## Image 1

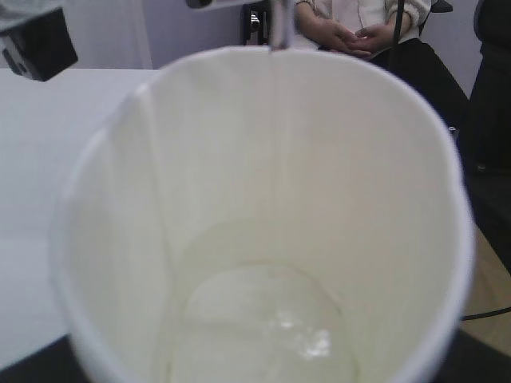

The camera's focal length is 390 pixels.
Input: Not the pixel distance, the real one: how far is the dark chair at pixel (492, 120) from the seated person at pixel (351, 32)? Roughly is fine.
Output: Roughly 1000 mm in a straight line.
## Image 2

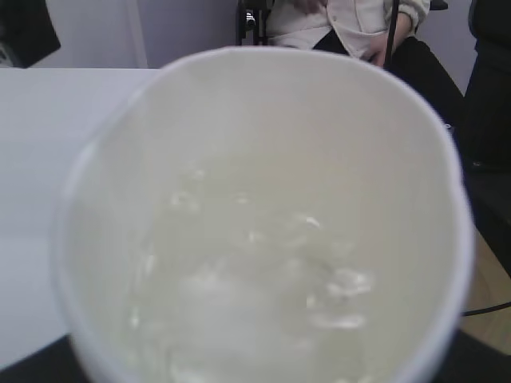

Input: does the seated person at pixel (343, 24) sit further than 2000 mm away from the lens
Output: no
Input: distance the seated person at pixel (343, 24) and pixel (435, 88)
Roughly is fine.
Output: Close to 365 mm.
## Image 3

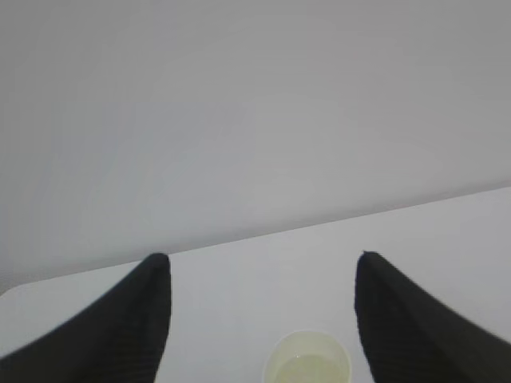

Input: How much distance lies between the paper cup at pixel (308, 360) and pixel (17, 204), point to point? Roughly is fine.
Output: Close to 431 mm.
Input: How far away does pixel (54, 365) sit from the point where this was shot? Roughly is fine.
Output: Around 65 mm.
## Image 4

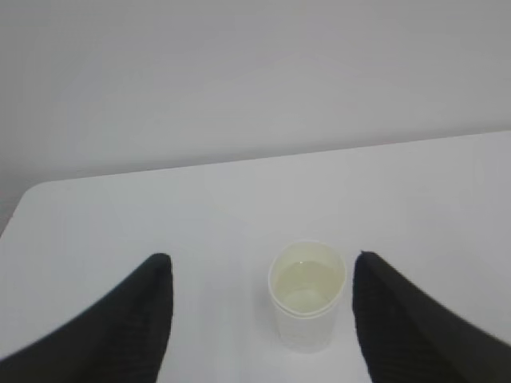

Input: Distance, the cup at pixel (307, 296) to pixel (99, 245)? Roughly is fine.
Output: ~272 mm
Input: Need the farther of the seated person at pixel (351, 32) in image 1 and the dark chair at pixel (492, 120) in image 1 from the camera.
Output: I think the seated person.
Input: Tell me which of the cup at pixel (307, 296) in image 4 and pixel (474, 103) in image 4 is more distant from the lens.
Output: Pixel (474, 103) in image 4 is more distant.
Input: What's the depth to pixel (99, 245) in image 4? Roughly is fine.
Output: About 497 mm from the camera.
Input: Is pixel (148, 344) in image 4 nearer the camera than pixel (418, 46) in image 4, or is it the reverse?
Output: That would be pixel (148, 344) in image 4.
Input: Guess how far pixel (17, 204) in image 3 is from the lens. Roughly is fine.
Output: Estimated at 531 mm.
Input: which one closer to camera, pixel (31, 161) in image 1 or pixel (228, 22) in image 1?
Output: Pixel (31, 161) in image 1 is closest.
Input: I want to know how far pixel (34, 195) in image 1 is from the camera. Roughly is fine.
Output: 400 mm, roughly.
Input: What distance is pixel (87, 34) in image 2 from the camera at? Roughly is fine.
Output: 1076 mm or so.
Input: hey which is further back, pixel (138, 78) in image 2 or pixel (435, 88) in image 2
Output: Pixel (435, 88) in image 2 is more distant.
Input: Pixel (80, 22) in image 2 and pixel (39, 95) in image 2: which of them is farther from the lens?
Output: Pixel (80, 22) in image 2, I'd say.
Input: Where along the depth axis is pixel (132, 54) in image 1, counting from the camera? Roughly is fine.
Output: It's about 1108 mm away.
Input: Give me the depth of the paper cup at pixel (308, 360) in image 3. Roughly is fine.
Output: It's roughly 335 mm from the lens.
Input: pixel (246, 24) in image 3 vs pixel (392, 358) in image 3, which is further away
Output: Pixel (246, 24) in image 3 is more distant.
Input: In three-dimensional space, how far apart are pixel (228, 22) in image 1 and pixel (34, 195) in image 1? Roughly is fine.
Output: I get 1129 mm.
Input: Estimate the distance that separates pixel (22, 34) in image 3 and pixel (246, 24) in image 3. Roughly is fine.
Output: I'd say 244 mm.
